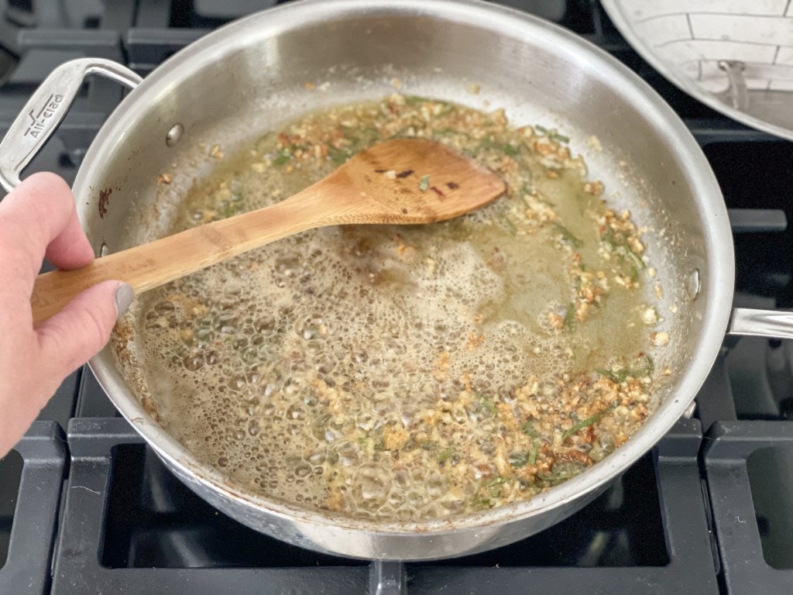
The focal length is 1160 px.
### distance from camera to the wooden spatula handle at (178, 253)?
Around 47.3 cm

### Is the point at (273, 413) more distant from the camera than 20 cm?
Yes

### From the camera's point of view, which is nearer: the point at (654, 429) or the green herb piece at (629, 372)?
The point at (654, 429)

### How much farther from the camera is the point at (416, 301) than the point at (45, 197)?
Around 12.3 cm

### Estimate how far the green herb piece at (629, 372) lies from the wooden spatula at (317, 205) in the physical scene.
Around 16.2 cm

### does the wooden spatula at (317, 205) sit further than 30 cm away from the lens
Yes

